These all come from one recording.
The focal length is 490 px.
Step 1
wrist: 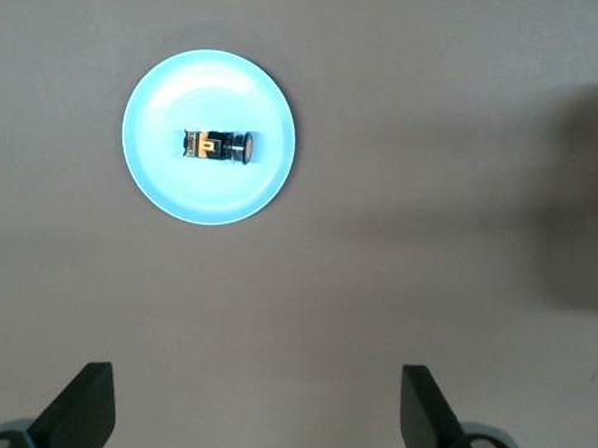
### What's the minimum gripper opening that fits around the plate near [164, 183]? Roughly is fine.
Roughly 19 cm

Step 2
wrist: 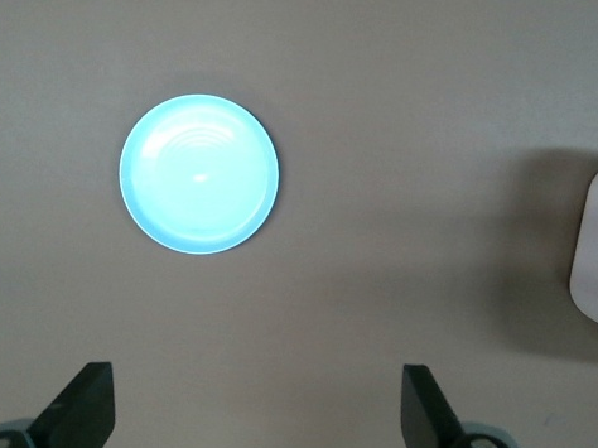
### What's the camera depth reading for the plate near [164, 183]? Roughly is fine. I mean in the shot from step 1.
Roughly 55 cm

